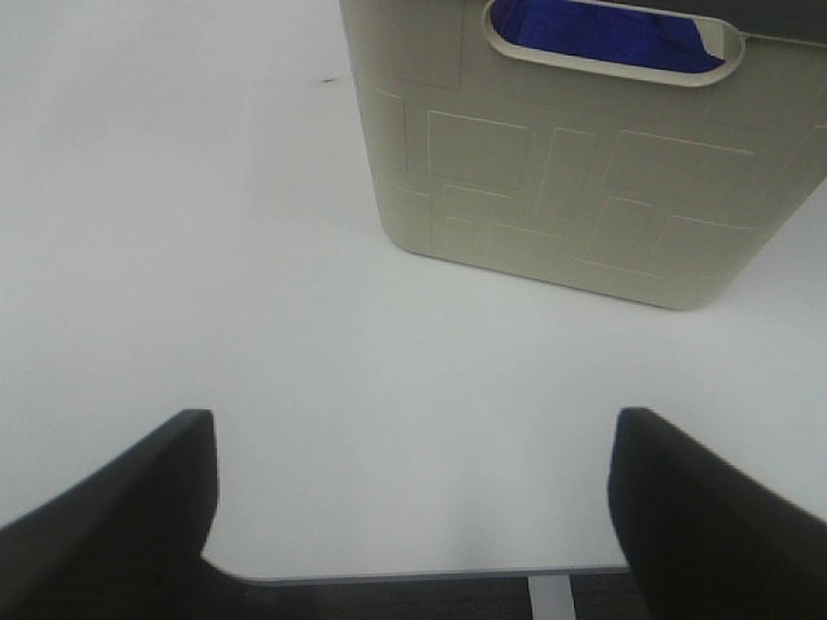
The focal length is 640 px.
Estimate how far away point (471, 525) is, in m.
0.275
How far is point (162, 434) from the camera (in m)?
0.103
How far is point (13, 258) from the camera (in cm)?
34.4
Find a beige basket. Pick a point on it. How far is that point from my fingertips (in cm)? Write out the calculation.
Where the fingertips would meet: pixel (414, 455), depth ≈ 12.0 cm
Beige basket: pixel (569, 169), depth ≈ 26.4 cm
Forward = object depth - fingertip depth = 26.4 - 12.0 = 14.4 cm
Right of the fingertips ≈ 6.3 cm
Down from the fingertips ≈ -7.9 cm
Straight-line distance = √(forward² + right² + down²) = √(14.4² + 6.3² + (-7.9)²) = 17.6 cm
